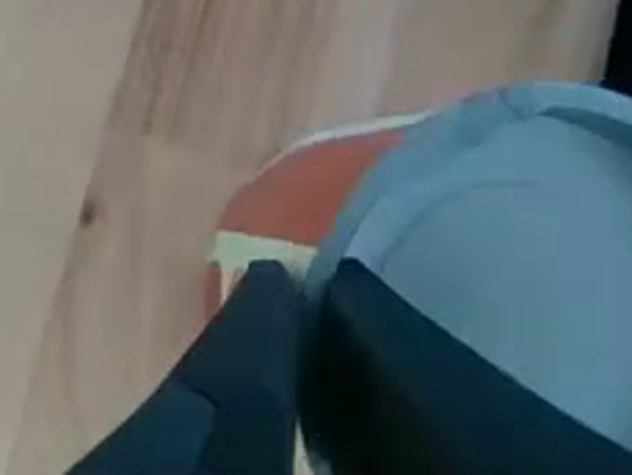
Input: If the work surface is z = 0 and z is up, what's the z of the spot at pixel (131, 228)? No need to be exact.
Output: It's 0 mm up.
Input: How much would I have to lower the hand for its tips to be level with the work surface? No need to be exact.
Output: The tips are 41 mm up.
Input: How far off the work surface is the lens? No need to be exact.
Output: It's 144 mm up.
